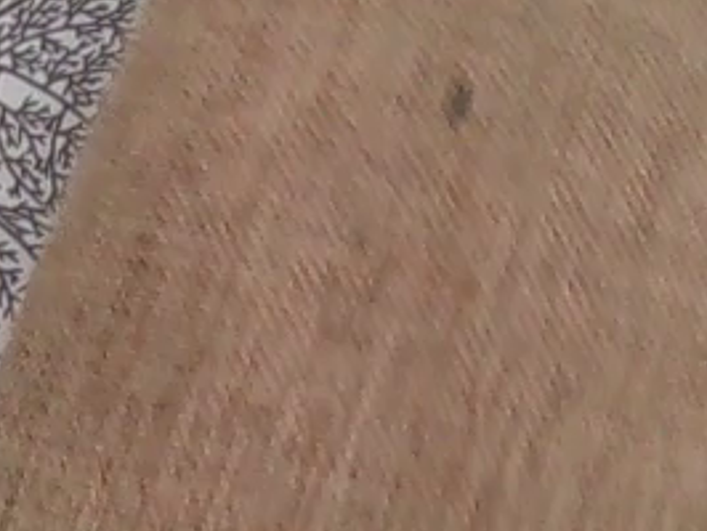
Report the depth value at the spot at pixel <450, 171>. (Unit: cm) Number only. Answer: 8.4
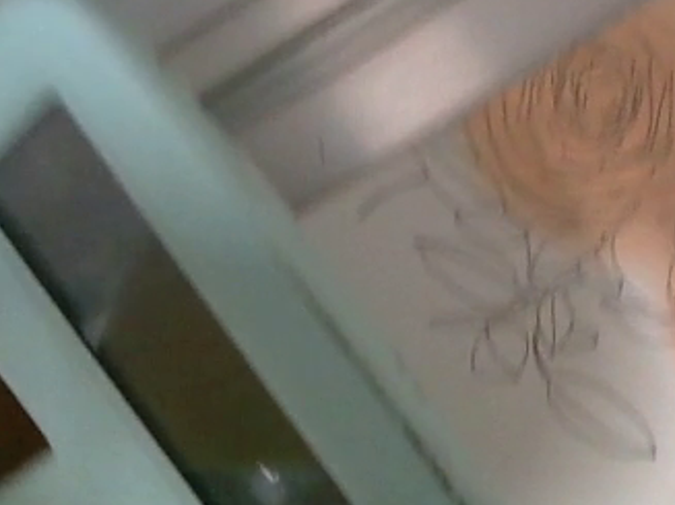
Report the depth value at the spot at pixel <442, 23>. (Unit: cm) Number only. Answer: 12.4
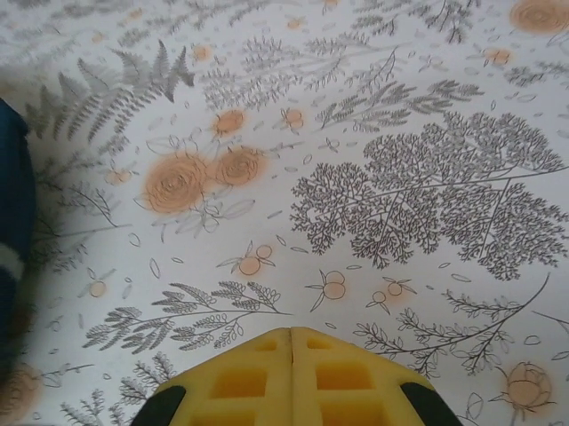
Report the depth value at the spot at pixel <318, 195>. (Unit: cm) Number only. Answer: 20.5
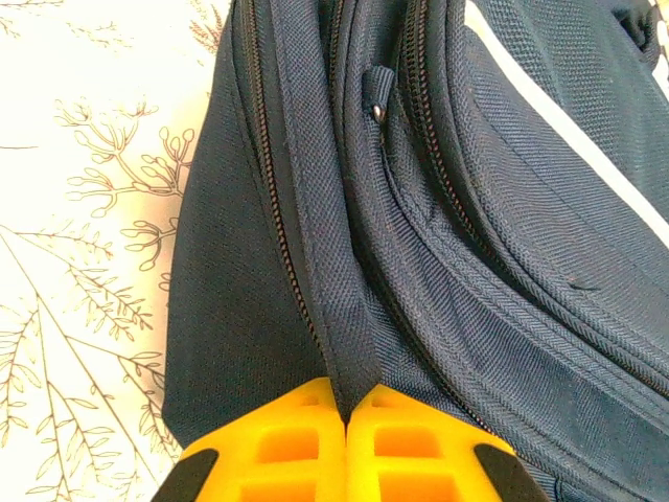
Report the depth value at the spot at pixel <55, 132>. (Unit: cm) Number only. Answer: 13.6
